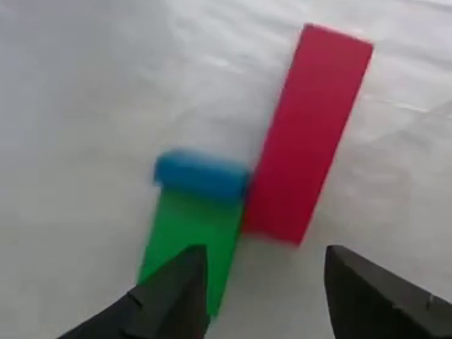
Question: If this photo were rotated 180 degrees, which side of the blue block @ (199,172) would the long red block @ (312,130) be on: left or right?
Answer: left

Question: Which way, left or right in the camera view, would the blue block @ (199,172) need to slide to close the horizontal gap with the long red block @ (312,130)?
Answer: right

